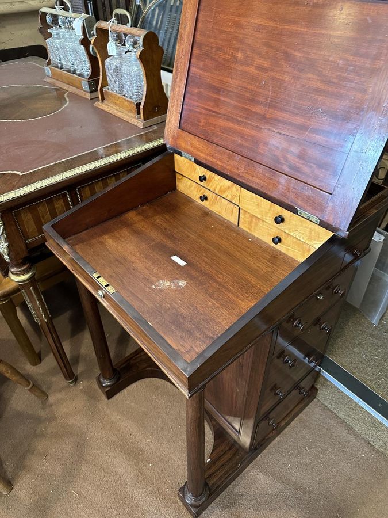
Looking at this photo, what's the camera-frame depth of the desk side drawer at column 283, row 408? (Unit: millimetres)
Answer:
It's roughly 1639 millimetres from the lens.
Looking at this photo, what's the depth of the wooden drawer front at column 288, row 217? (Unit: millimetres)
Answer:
It's roughly 1218 millimetres from the lens.
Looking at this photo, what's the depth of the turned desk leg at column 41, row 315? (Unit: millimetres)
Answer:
It's roughly 1577 millimetres from the lens.
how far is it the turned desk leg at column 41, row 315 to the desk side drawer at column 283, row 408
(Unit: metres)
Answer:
My estimate is 0.788 metres.
